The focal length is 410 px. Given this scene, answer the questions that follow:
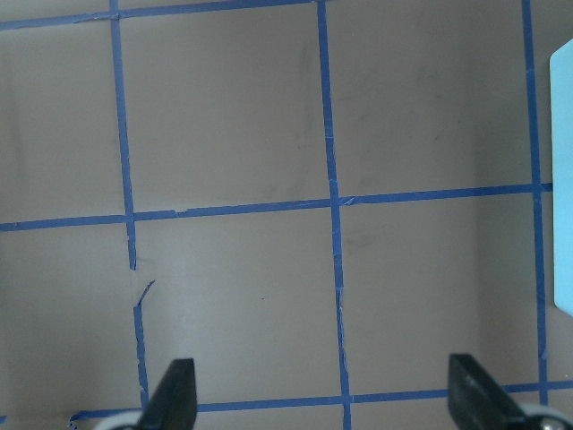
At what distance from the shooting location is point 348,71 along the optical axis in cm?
48.6

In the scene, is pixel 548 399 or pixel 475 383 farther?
pixel 548 399

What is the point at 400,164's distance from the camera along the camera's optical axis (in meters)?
0.49

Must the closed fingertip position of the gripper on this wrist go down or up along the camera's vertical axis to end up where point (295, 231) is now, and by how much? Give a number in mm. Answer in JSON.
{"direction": "up", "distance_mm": 37}

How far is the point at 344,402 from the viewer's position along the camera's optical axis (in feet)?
1.66

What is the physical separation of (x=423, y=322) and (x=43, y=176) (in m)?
0.49

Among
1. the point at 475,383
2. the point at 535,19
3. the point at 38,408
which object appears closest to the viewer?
the point at 475,383

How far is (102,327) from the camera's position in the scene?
0.51 m

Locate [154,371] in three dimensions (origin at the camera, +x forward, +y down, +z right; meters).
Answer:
(0.509, 0.196, -0.169)

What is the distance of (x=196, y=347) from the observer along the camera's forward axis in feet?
1.66

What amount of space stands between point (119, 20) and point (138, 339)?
383 mm

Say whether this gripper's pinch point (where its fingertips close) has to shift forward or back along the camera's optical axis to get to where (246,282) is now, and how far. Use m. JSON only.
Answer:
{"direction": "forward", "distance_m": 0.342}

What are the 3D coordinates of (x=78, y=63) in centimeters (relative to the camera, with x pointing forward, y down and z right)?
(49.1, -17.8, -25.4)

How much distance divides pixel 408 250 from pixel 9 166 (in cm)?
49.3

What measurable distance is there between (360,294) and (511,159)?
0.785ft

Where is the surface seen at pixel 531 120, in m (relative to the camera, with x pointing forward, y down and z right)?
(0.485, -0.108, 0.281)

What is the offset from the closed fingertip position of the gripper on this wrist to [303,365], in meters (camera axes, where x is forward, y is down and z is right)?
(0.346, 0.128, 0.004)

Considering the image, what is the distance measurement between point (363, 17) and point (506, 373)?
45.9 centimetres

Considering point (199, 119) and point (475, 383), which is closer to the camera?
point (475, 383)

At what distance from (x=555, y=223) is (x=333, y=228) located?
26.1cm

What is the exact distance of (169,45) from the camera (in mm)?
488

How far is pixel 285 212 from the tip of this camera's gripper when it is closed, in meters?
0.34

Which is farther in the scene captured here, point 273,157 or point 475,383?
point 273,157

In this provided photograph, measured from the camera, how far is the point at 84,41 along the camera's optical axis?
490 mm

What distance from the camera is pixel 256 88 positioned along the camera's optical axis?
48.9 cm

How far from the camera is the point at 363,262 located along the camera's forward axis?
498mm

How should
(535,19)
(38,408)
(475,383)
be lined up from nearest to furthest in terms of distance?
(475,383)
(535,19)
(38,408)
